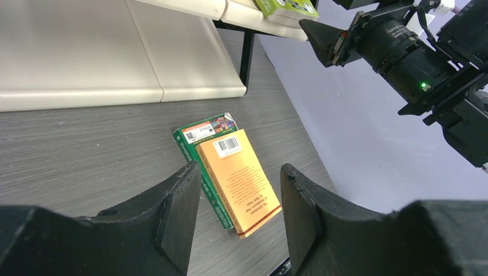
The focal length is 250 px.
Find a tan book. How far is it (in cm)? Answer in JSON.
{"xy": [226, 152], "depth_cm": 45.2}
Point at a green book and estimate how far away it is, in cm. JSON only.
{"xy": [212, 127], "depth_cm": 48.3}
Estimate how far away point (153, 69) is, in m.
0.455
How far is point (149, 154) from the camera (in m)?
0.404
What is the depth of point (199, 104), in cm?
52.5
